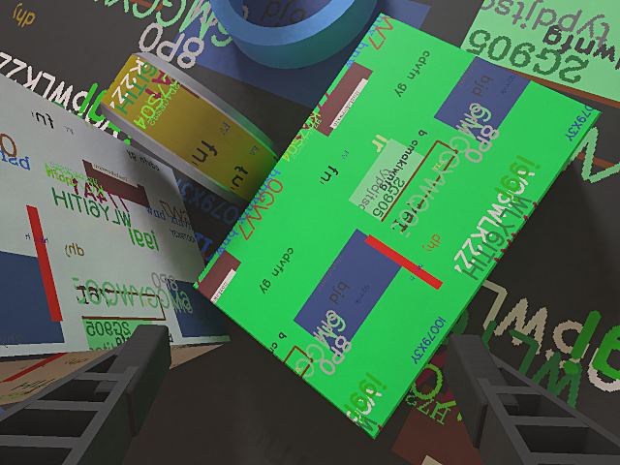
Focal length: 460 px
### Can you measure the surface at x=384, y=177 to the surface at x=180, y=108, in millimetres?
88mm.

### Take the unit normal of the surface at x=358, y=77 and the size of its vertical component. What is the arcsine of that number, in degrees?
90 deg.

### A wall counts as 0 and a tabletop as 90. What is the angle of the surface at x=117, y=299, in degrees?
0 deg.

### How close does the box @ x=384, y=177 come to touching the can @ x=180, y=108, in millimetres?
9mm.

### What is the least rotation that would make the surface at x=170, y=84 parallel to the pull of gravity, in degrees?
78 deg.

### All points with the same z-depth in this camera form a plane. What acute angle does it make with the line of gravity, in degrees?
70 deg.

